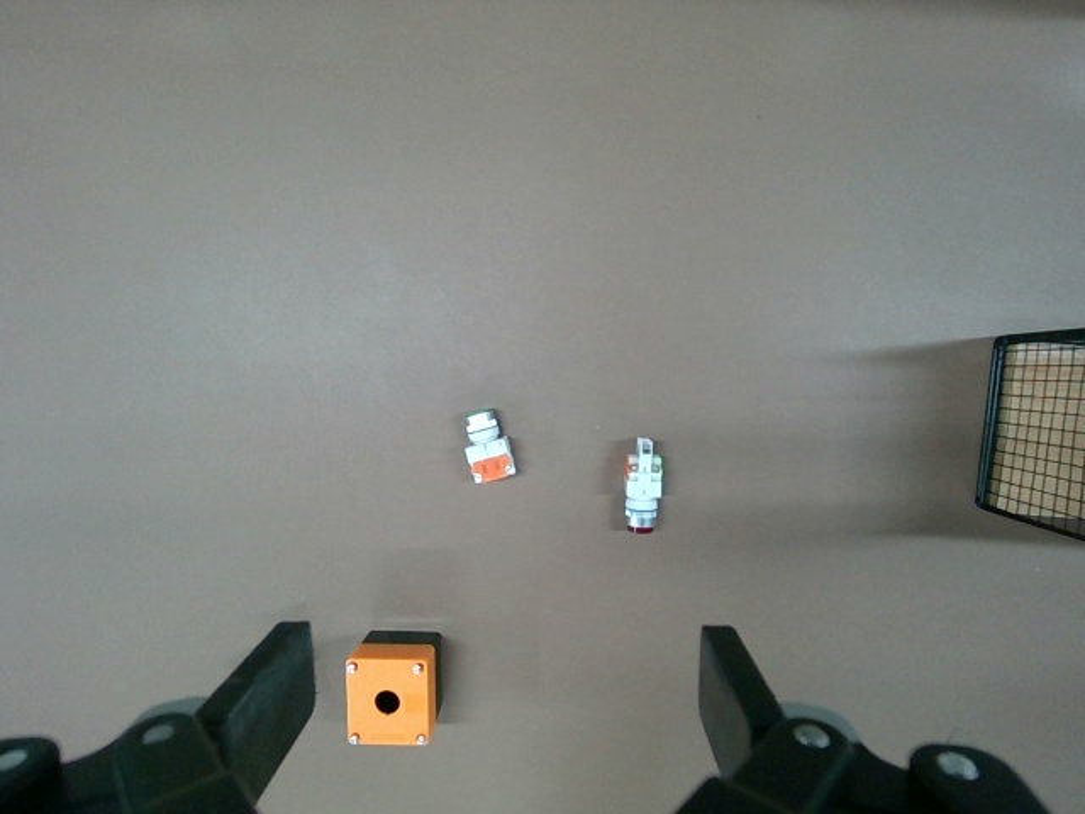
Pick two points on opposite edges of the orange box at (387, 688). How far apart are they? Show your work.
Physical span ≈ 7.9 cm
Endpoints: (346, 688), (438, 688)
Span in the image = 438 - 346 = 92 px
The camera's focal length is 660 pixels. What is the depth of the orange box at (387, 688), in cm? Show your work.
Distance = focal length · physical span / span in the image = 660 · 7.9 / 92 = 56.7 cm
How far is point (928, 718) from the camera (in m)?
0.61
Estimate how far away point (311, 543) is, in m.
0.62
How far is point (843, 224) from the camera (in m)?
0.59
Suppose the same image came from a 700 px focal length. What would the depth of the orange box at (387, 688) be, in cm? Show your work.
Distance = focal length · physical span / span in the image = 700 · 7.9 / 92 = 60.1 cm
